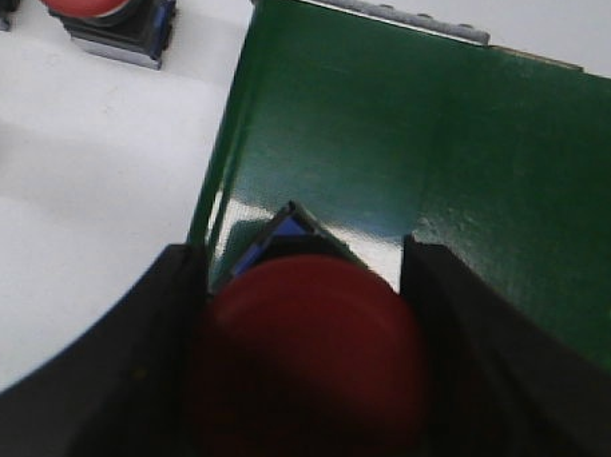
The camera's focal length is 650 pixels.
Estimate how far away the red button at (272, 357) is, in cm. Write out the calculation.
Real size: about 3.5 cm
Edges: (209, 303), (389, 456)
Apparent size = sqrt((389 - 209)^2 + (456 - 303)^2) = 236 px
Distance from the camera = focal length * real size / apparent size = 650 * 3.5 / 236 = 9.6 cm
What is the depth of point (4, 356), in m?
0.264
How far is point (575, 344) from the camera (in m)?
0.201
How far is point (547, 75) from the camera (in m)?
0.216
